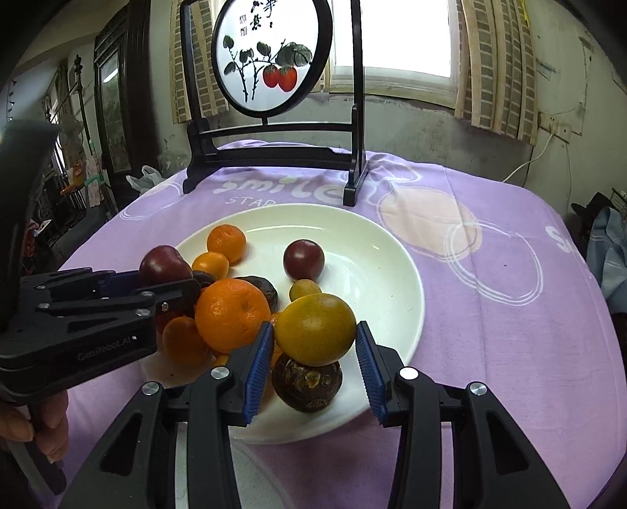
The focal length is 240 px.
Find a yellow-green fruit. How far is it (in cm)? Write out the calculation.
Pixel: (316, 329)
Edges: (292, 358), (341, 299)
Apparent size = √((341 - 292)² + (358 - 299)²) = 77 px
Physical size ≈ 3.7 cm
Distance = focal length · physical size / apparent size = 240 · 3.7 / 77 = 11.5 cm
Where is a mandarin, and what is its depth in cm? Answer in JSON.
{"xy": [231, 310], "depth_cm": 12.4}
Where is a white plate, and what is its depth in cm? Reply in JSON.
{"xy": [368, 271], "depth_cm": 22.7}
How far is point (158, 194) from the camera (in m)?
0.42
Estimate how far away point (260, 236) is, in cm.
27.6
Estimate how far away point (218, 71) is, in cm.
35.0
